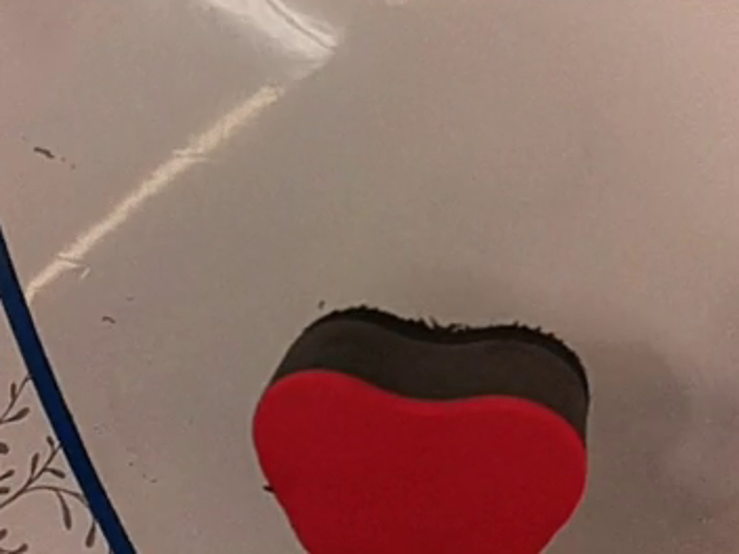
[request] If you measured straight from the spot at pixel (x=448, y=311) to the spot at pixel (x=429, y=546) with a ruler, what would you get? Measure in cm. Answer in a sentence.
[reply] They're about 6.8 centimeters apart.
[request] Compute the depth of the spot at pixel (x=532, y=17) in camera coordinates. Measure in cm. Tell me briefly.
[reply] 12.5 centimeters.
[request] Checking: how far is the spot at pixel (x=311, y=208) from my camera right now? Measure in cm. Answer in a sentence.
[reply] I'd estimate 13.7 centimeters.
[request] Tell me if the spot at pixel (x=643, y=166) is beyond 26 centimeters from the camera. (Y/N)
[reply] N
